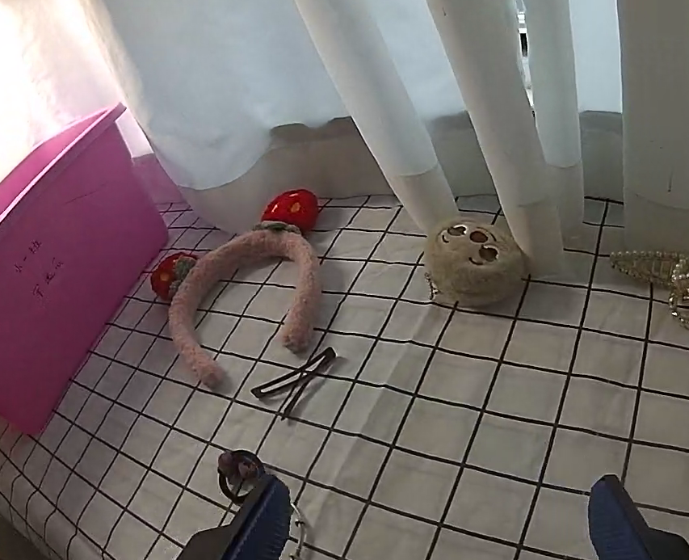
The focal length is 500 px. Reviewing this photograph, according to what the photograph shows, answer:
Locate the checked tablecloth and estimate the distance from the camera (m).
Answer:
[518,463], 0.260 m

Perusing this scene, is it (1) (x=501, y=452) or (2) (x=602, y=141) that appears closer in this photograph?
(1) (x=501, y=452)

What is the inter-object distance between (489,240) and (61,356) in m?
0.438

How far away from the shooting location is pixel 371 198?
507 millimetres

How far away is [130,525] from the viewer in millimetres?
321

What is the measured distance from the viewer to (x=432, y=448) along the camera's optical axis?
0.939 ft

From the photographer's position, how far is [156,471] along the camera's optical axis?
35.1 cm

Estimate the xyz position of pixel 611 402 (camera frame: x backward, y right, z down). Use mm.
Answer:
(-263, 161, 71)

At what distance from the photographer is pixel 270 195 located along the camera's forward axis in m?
0.537

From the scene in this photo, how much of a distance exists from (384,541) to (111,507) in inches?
9.18

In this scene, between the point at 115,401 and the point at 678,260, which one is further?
the point at 115,401

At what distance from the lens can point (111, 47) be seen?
40.6 cm

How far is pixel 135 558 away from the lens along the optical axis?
0.982 feet

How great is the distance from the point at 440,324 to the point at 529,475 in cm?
13.3

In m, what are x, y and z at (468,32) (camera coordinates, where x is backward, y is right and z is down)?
(-0.249, 0.062, -0.141)

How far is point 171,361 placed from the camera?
437mm

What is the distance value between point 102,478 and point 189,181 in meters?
0.313

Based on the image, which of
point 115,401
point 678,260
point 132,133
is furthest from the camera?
point 132,133
